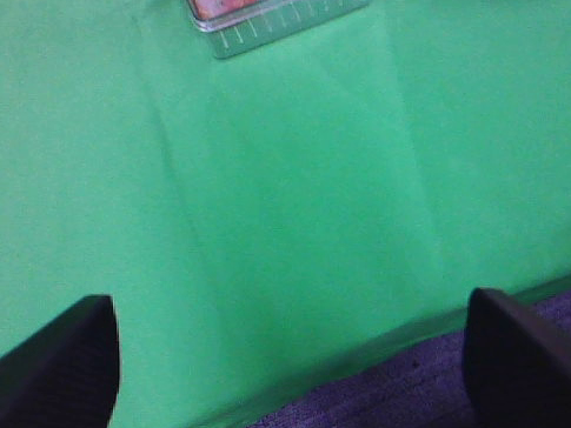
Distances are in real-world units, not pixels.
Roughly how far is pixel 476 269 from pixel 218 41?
22.0 cm

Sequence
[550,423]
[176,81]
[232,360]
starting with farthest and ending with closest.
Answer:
[176,81] > [232,360] > [550,423]

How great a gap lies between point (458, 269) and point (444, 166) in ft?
0.219

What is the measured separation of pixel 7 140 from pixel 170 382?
19.6 centimetres

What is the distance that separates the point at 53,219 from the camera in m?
0.370

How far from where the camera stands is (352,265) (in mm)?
351

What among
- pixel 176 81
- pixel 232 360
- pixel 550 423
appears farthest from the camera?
pixel 176 81

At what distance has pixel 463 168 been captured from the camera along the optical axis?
36.7cm

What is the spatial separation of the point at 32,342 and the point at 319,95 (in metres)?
0.315

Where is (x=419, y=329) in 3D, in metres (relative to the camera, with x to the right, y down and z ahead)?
(0.079, 0.068, 0.348)

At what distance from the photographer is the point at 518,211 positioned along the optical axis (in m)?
0.356

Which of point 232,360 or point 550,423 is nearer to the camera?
point 550,423

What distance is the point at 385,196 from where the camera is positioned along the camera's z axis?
1.192 feet

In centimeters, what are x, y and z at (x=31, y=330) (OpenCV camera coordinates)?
(-14.9, 6.8, 34.9)

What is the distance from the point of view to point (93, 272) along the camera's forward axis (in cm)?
35.8

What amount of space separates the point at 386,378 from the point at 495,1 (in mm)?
755

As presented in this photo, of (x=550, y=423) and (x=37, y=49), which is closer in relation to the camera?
(x=550, y=423)

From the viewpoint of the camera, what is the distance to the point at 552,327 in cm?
10.1

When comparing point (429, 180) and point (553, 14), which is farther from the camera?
point (553, 14)

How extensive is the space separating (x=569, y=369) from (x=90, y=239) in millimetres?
322

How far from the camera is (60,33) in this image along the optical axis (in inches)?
16.34

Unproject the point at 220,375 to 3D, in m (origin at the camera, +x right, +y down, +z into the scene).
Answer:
(-0.036, 0.091, 0.335)

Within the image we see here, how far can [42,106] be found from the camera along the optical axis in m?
0.397
